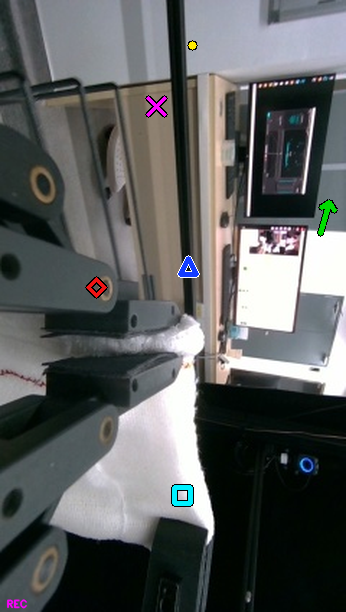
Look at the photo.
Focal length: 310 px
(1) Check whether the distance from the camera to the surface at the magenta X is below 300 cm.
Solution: yes
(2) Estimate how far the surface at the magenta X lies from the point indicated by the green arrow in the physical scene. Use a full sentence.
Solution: As the crow flies, the point indicated by the green arrow to the surface at the magenta X is 111.6 cm.
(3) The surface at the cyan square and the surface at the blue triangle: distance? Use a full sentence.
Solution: A string stretched from the surface at the cyan square to the surface at the blue triangle would measure 103.0 cm.
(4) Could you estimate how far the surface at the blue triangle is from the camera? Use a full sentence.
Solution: Along the camera's viewing axis, the surface at the blue triangle is 113.7 cm out.
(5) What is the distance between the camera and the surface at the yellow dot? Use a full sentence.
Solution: In this image, the depth of the surface at the yellow dot is roughly 104.3 cm.
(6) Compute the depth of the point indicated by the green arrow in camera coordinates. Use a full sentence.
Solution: From the viewpoint of this photo, the point indicated by the green arrow is 176.4 cm away.
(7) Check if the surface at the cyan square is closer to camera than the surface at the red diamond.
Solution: no
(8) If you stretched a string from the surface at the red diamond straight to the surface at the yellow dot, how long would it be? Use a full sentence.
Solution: distance from the surface at the red diamond to the surface at the yellow dot is roughly 131.1 cm
